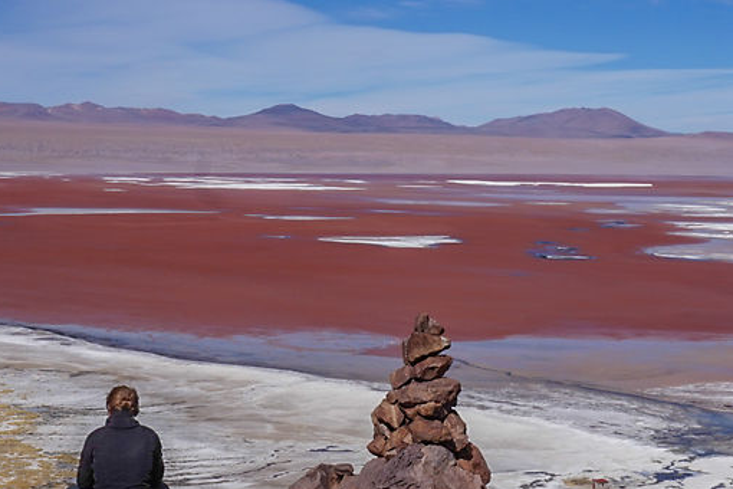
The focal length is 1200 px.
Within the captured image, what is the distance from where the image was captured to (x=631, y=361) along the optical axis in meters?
22.8

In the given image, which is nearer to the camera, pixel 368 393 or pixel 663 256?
pixel 368 393

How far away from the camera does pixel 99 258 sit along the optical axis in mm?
39799

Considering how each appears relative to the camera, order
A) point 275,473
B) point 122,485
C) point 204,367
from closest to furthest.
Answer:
point 122,485 < point 275,473 < point 204,367

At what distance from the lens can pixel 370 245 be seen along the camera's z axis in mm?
44610

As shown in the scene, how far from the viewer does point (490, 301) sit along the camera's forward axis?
30678 millimetres

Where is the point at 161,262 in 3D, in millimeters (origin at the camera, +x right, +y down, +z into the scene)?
(-6433, 558, 38636)

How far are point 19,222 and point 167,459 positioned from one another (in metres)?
40.6

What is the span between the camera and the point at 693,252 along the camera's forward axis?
43.7 m

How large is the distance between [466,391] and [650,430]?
350 centimetres

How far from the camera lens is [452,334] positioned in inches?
1008

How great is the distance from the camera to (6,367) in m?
21.5

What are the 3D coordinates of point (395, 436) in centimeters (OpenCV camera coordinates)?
(24, 152, 960)

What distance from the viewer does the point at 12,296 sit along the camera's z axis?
1223 inches

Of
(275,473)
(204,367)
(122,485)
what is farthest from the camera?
(204,367)

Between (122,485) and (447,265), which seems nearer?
(122,485)

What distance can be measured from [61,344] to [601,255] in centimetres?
2342

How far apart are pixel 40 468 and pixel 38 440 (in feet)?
4.95

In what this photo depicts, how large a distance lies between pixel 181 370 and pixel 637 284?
17182mm

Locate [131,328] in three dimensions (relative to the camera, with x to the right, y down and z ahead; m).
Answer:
(-5.02, 1.80, 26.36)

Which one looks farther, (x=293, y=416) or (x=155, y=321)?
(x=155, y=321)

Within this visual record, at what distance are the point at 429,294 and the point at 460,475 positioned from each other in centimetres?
2328

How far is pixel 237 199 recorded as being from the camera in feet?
248
